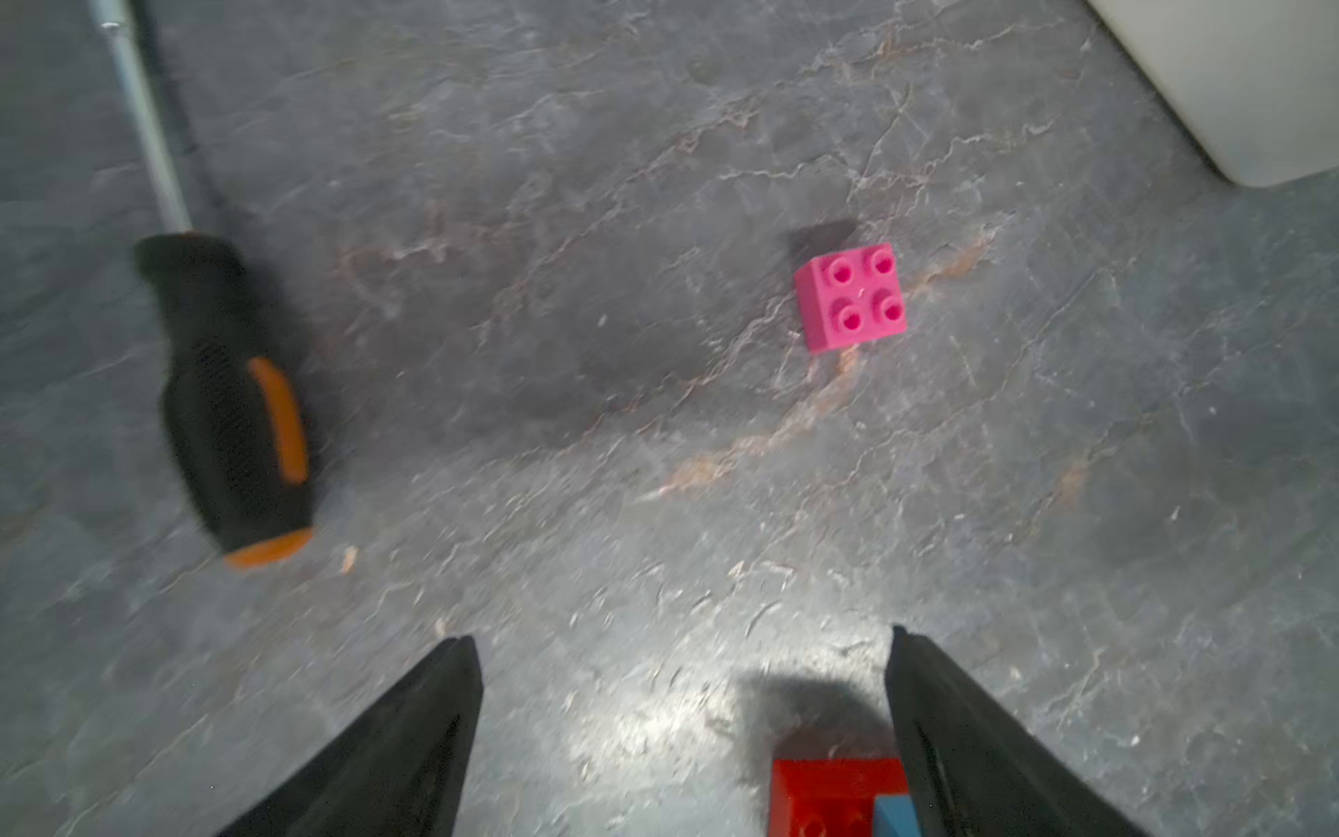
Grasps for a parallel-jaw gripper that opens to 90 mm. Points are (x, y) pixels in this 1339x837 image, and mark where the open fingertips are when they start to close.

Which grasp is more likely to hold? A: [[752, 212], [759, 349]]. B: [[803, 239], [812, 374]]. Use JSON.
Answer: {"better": "B", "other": "misses"}

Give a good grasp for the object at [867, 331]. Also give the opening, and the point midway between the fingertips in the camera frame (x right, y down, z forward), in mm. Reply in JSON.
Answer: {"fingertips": [[773, 317], [906, 294]], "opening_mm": 52, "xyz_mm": [57, -33, 159]}

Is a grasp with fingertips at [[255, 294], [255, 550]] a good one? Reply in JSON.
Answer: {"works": false, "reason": "slips"}

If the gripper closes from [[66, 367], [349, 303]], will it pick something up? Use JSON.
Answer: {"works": true}

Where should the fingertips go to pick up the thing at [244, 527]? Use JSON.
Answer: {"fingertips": [[115, 458], [356, 335]]}

